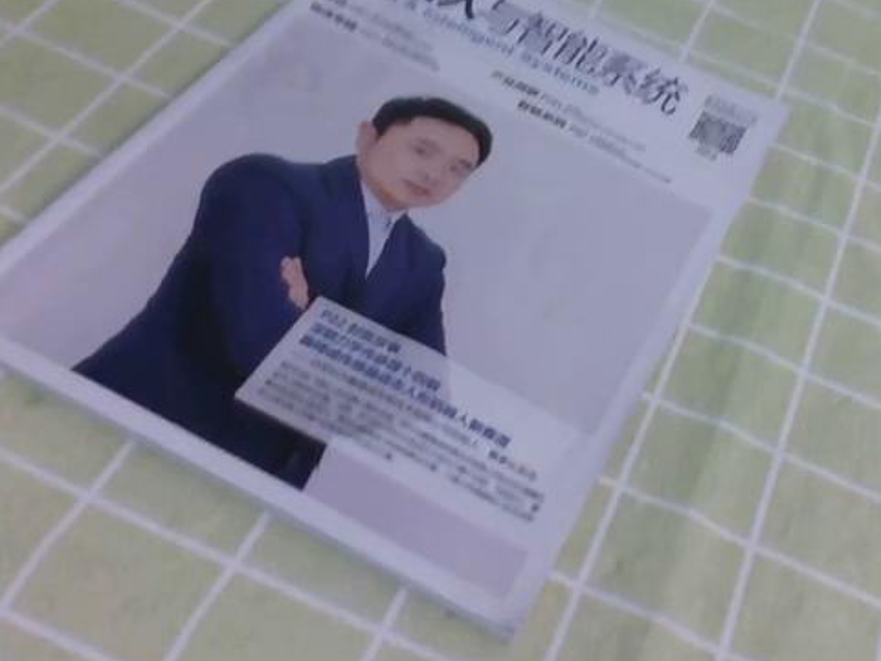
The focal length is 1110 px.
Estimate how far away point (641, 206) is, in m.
0.461
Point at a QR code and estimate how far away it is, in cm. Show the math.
Location: (716, 134)
Endpoints: (694, 125), (736, 146)
Span in the image = sqrt((736 - 694)**2 + (146 - 125)**2) = 47 px
Physical span ~ 2.1 cm
Distance = focal length * physical span / span in the image = 1110 * 2.1 / 47 = 49.6 cm
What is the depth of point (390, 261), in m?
0.413
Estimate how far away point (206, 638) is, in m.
0.320
